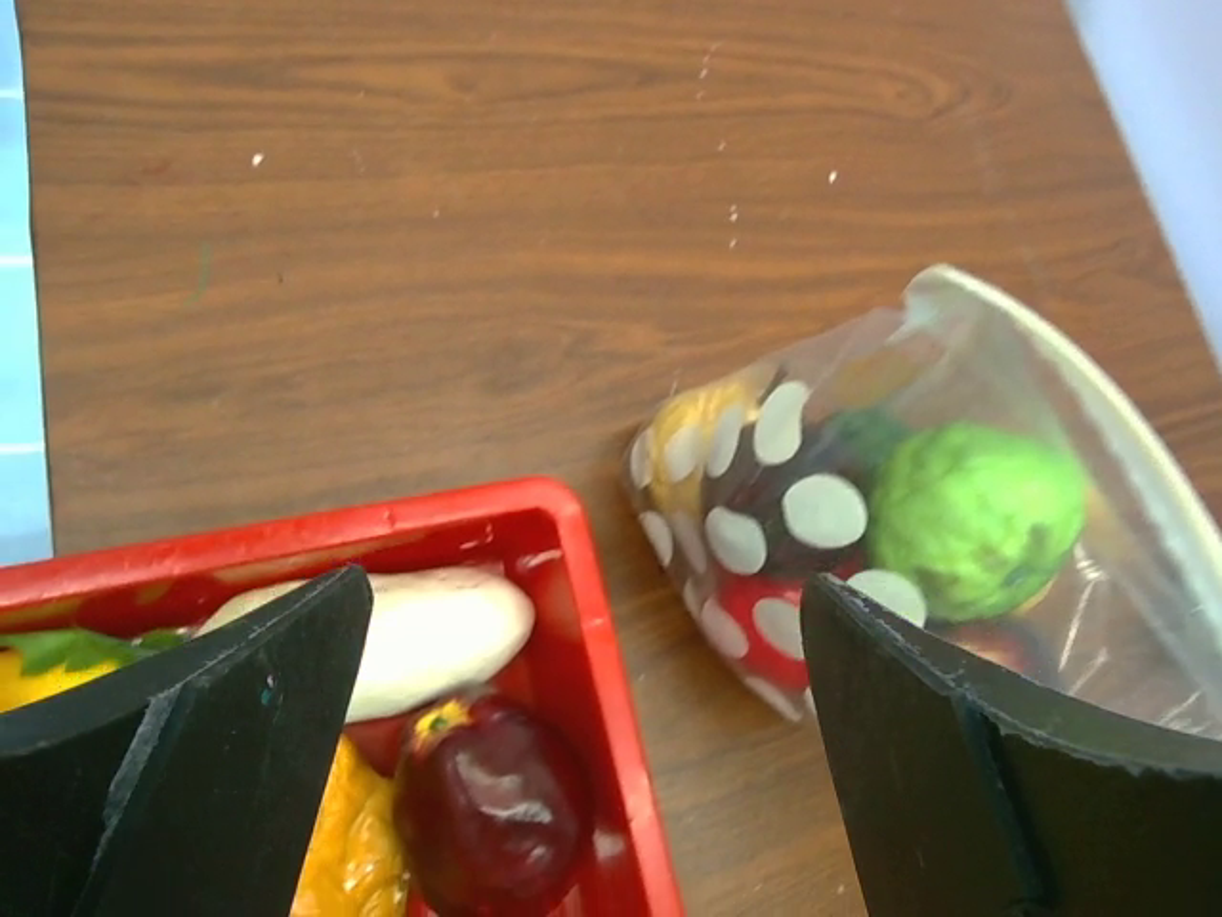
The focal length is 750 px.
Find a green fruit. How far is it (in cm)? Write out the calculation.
Location: (978, 507)
Endpoints: (873, 492), (1065, 556)
Size in pixels = √((1065 − 873)² + (556 − 492)²) = 202 px
Actual size ≈ 6.8 cm
Distance from the camera = focal length × actual size ÷ size in pixels = 750 × 6.8 ÷ 202 = 25.2 cm
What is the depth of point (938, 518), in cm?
25.7
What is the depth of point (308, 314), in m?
0.354
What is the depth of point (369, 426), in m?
0.350
